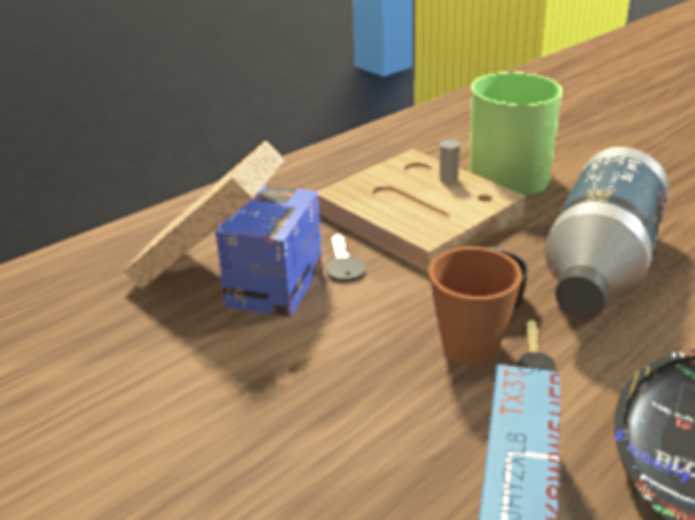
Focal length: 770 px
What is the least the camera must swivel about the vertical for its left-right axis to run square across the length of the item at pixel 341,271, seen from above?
7°

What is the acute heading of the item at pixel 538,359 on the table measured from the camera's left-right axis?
89°

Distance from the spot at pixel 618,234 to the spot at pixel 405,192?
188 mm

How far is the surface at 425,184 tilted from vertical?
87°

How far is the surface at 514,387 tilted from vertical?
90°

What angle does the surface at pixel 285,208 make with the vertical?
90°

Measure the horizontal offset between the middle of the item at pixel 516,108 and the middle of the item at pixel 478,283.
232 mm

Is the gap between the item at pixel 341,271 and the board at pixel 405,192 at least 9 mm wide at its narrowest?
yes

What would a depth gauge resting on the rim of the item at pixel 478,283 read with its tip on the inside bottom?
48 mm

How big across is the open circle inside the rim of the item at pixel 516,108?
70 mm

